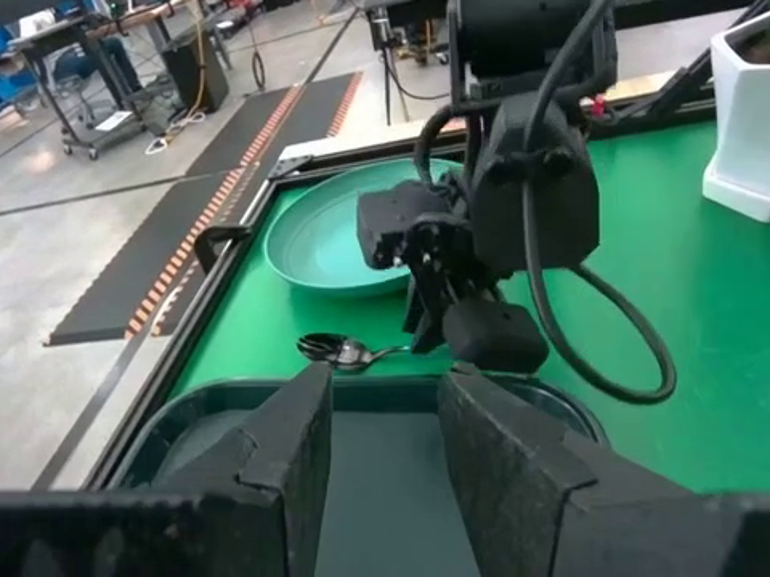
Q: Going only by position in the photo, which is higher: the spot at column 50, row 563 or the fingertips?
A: The fingertips are higher in the photo.
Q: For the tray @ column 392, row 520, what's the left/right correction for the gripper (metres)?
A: It comes to 0.024 metres to the right.
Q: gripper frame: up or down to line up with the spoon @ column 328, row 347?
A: Move down.
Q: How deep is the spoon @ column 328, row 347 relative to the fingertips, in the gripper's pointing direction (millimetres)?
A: 315 millimetres in the pointing direction.
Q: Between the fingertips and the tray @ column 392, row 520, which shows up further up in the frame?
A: The fingertips are further up in the frame.
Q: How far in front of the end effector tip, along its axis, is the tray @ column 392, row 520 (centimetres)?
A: Estimated 17.0 centimetres.
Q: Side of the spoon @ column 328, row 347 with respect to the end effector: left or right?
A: Left, I think.
